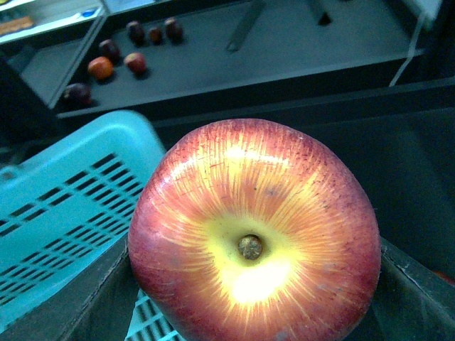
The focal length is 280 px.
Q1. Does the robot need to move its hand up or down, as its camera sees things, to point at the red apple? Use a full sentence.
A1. In image space, the end effector points at the red apple after moving up.

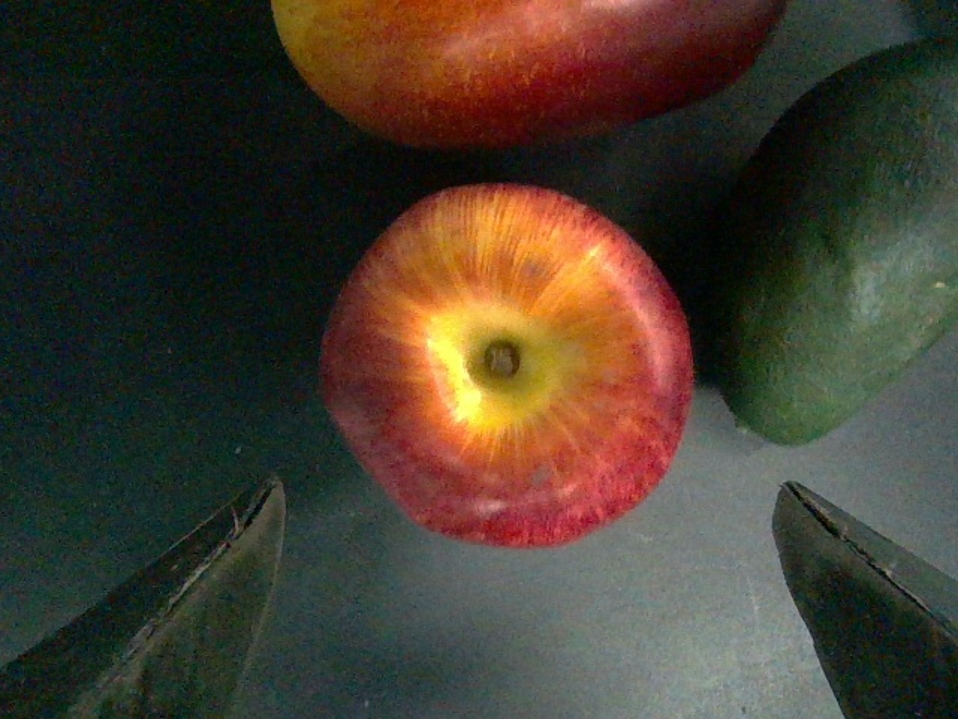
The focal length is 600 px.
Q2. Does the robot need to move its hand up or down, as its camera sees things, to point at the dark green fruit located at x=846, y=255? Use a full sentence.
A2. In image space, the end effector points at the dark green fruit located at x=846, y=255 after moving up.

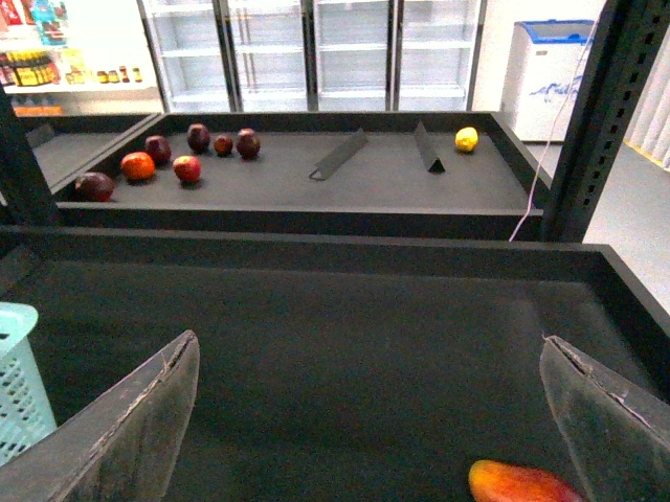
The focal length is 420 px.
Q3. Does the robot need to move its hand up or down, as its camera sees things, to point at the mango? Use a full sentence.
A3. In image space, the end effector points at the mango after moving down.

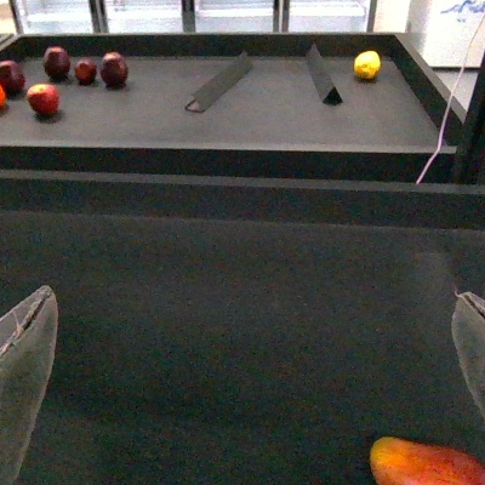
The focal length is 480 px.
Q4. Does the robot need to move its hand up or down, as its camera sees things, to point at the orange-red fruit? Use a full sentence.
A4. In image space, the end effector points at the orange-red fruit after moving down.

